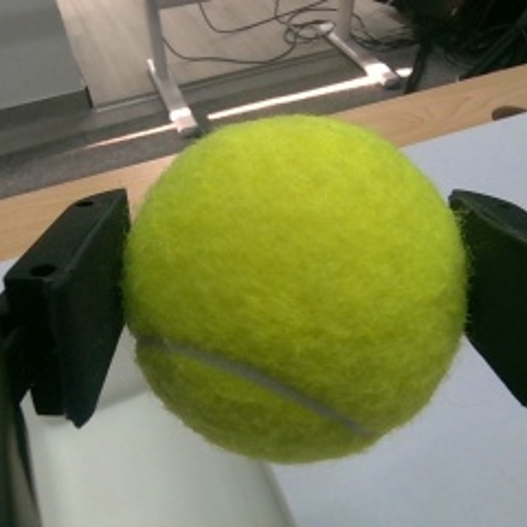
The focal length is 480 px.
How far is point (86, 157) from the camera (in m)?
1.511
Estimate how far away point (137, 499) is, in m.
0.238
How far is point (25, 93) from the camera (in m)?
1.587
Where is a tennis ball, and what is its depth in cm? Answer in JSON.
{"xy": [293, 288], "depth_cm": 7.9}
